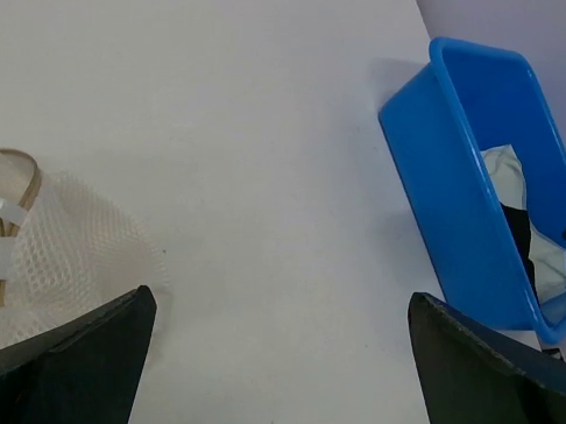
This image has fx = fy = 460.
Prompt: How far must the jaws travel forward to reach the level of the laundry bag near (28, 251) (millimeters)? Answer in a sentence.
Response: The gripper's remaining advance to be level with the laundry bag near (28, 251) is 78 millimeters.

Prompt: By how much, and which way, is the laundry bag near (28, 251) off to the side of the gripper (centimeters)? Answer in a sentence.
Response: The left/right gap between the gripper fingers and the laundry bag near (28, 251) measures 15 centimeters to the left.

